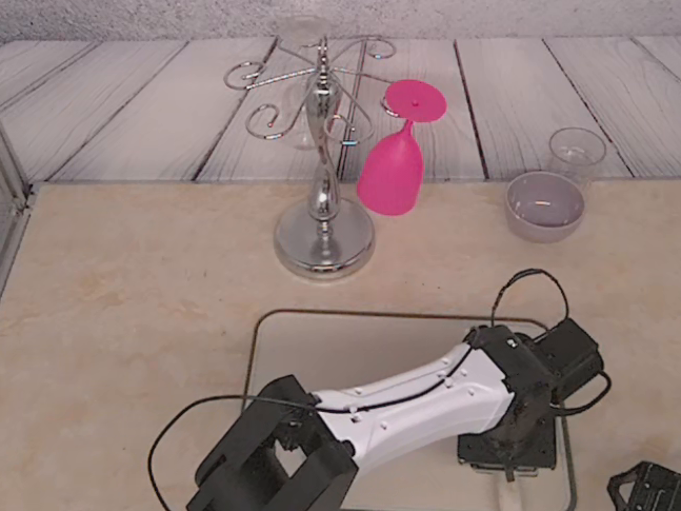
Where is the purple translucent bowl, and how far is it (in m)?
(543, 205), 1.167 m
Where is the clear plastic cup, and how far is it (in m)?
(579, 151), 1.217 m
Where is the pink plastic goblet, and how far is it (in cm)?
(391, 181), 103.5 cm
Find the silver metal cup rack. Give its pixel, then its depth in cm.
(327, 235), 115.2 cm
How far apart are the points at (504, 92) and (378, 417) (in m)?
0.689
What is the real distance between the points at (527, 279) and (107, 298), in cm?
60.4
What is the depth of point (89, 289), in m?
1.115
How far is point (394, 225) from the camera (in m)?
1.187
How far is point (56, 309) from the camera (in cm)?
109.5
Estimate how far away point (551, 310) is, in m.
1.085
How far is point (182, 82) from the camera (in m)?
1.128
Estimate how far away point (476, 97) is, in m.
1.152
